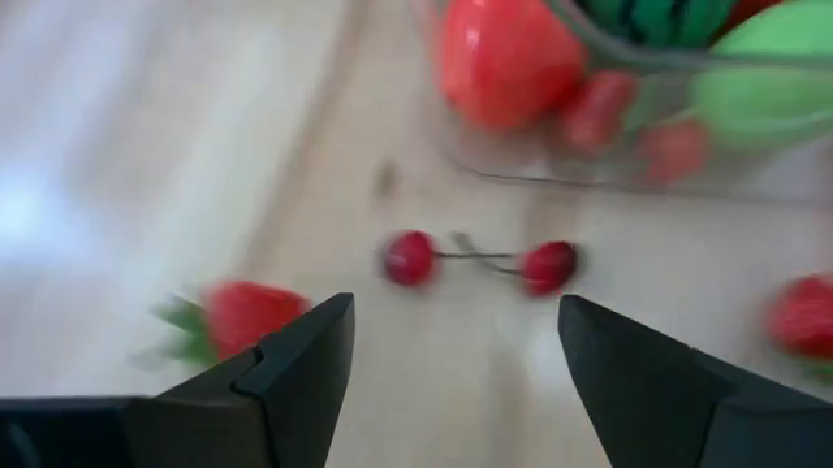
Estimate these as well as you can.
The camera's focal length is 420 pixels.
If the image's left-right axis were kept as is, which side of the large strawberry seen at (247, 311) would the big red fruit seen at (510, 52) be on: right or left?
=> Right.
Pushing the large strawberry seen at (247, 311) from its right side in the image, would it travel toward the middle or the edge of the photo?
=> The edge.
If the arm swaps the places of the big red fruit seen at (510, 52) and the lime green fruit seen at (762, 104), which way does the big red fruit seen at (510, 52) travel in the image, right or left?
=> Right.
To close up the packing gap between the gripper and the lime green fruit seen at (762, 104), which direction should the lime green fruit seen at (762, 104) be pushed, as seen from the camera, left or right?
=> Left.
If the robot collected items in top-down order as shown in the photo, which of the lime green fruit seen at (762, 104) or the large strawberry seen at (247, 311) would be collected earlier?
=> The lime green fruit.
